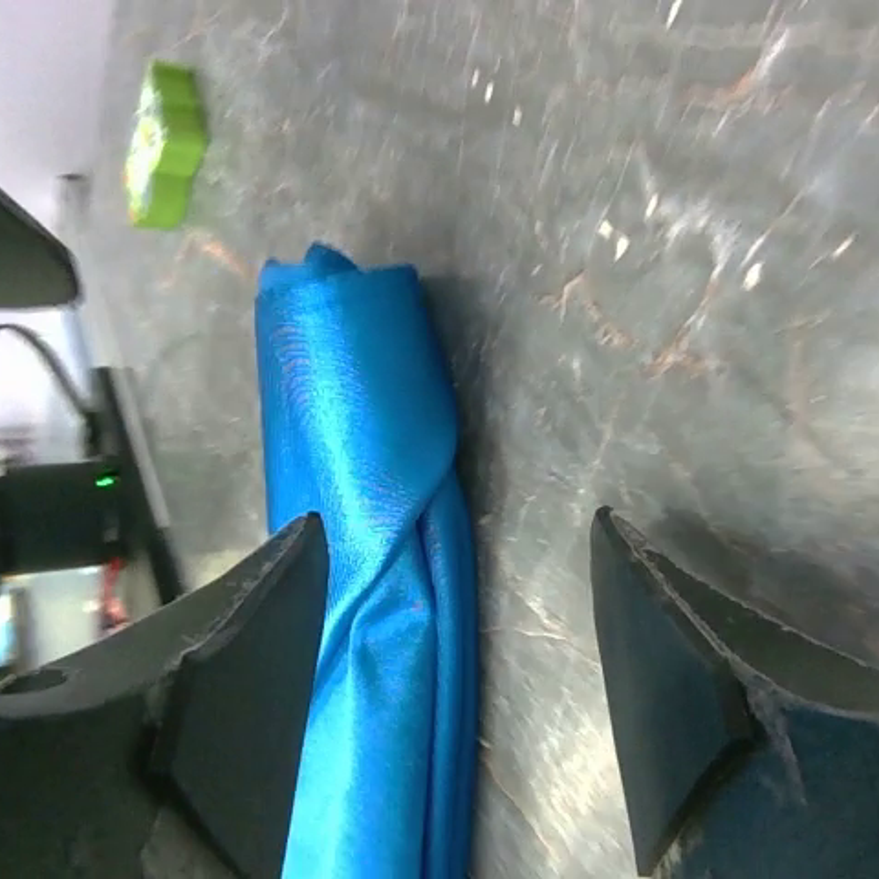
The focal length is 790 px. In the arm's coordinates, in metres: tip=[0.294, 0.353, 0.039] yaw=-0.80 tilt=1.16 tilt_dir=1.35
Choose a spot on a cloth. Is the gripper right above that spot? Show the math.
Cloth: pixel (359, 425)
Spot straight below the gripper: (582, 519)
Gap right in the picture ≈ -0.043 m
Gap up in the picture ≈ 0.021 m
Picture right, in the arm's axes = (cos(yaw), sin(yaw)) = (cos(-0.80), sin(-0.80)) = (0.697, -0.717)
Picture up, in the arm's axes = (-sin(yaw), cos(yaw)) = (0.717, 0.697)
Move = gap right · picture right + gap up · picture up = -0.043 · (0.697, -0.717) + 0.021 · (0.717, 0.697) = (-0.015, 0.045) m
Goal = tip + move = (0.294, 0.353) + (-0.015, 0.045) = (0.279, 0.398) m
Distance to move = √((-0.015)² + 0.045²) = 0.047 m
Lined up (within 0.02 m)? 0.047 ≥ 0.02, so no
